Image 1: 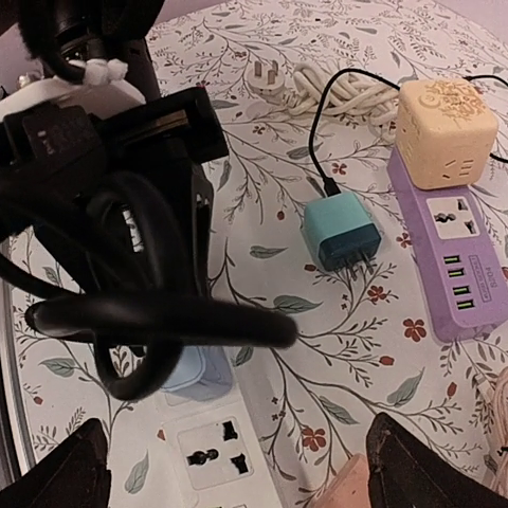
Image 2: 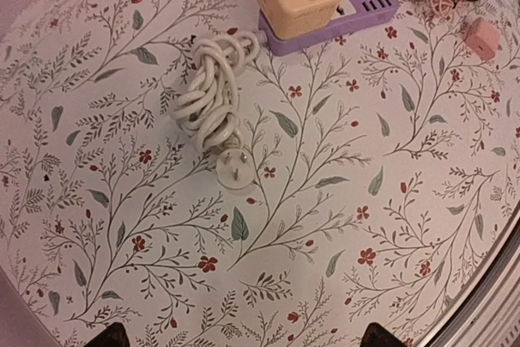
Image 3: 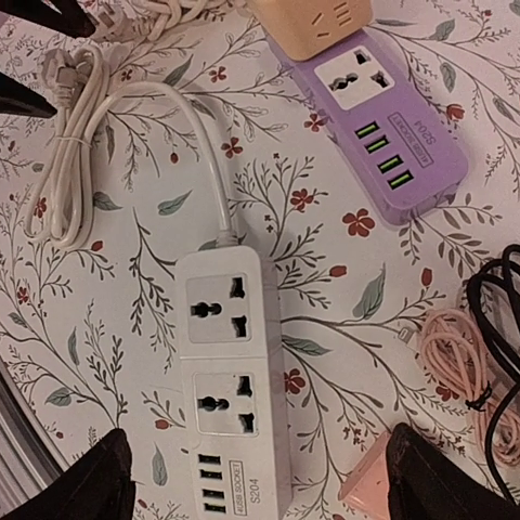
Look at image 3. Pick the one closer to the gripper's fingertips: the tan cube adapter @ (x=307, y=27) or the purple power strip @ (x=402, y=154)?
The purple power strip.
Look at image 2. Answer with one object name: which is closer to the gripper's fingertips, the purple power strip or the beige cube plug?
The beige cube plug.
